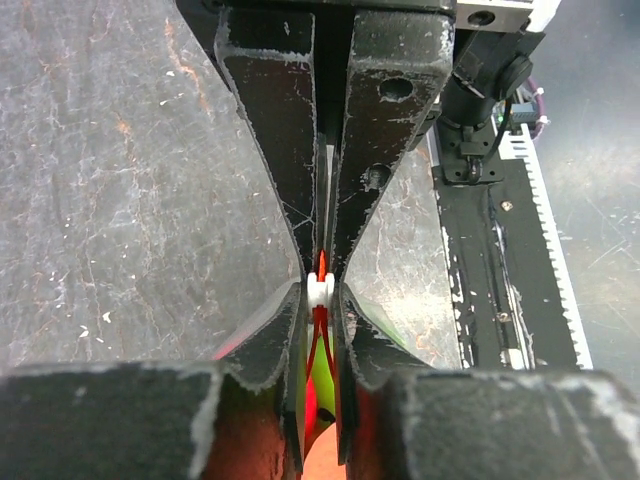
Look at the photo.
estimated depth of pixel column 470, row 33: 10.3cm
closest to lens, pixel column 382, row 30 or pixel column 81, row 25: pixel column 382, row 30
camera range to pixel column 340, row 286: 13.8cm
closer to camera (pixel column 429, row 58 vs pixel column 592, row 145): pixel column 429, row 58
